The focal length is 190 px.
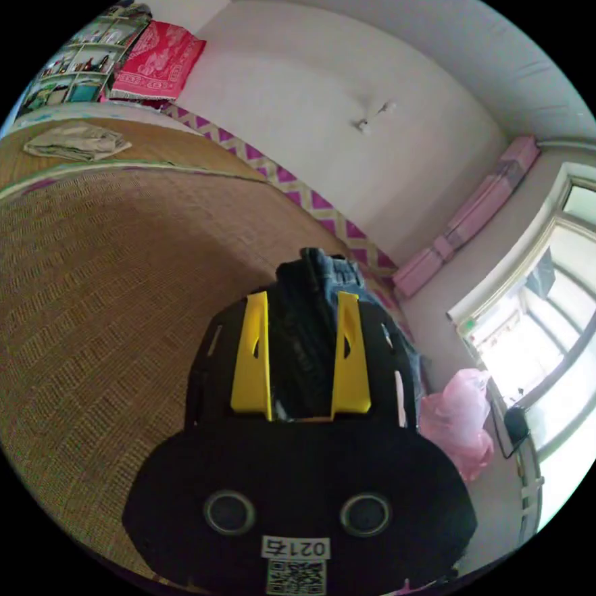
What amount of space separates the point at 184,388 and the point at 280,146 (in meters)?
1.874

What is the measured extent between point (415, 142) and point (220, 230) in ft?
5.749

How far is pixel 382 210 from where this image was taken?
1.457 meters

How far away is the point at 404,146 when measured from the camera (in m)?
1.158

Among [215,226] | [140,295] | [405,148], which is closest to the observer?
[140,295]

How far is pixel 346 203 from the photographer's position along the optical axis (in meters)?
1.504

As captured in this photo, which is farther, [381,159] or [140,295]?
[381,159]

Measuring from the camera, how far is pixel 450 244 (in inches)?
46.19

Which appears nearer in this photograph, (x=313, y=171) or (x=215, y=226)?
(x=215, y=226)

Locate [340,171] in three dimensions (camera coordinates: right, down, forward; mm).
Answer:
(356, -1065, 1397)

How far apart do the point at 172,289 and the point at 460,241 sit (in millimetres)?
1739

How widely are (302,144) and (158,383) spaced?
6.082ft

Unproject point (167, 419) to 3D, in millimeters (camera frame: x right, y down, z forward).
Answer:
(-163, 150, 179)

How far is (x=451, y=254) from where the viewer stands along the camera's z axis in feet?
3.886

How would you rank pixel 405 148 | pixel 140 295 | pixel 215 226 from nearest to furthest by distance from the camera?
pixel 140 295 → pixel 215 226 → pixel 405 148

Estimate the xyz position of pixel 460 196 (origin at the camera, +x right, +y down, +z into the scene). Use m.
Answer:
(1.456, -0.912, 1.195)

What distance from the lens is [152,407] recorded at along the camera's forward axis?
176mm

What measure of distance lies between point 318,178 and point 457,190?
128.3 cm

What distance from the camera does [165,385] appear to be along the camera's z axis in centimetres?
20.7

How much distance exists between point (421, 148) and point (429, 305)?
1335 millimetres

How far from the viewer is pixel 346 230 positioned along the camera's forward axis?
62.72 inches

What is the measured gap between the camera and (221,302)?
37.0 cm

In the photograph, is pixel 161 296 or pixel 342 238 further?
pixel 342 238
